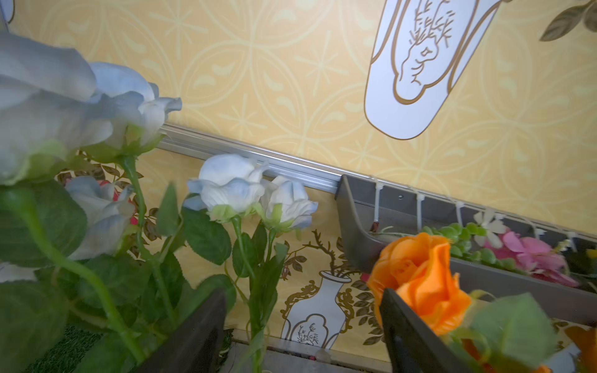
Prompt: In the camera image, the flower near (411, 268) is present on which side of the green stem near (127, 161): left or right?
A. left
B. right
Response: B

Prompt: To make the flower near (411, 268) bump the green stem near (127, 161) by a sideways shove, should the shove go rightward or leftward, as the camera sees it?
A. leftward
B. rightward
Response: A

